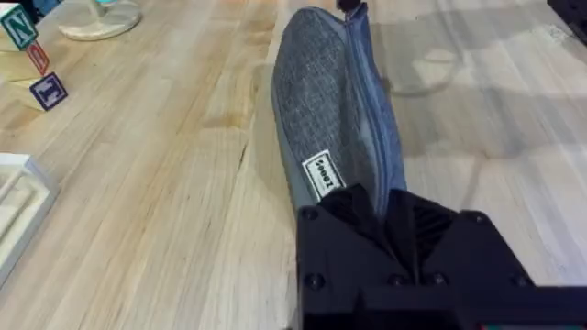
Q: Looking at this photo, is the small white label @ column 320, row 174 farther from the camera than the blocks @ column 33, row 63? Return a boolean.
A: False
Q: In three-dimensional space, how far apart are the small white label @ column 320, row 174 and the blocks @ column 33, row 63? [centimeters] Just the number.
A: 28.2
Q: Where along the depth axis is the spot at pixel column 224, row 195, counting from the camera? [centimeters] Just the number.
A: 26.2
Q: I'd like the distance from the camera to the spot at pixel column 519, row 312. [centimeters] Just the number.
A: 8.6
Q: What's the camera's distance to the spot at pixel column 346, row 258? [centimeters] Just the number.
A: 11.6
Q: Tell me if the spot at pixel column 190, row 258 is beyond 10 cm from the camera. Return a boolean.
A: True
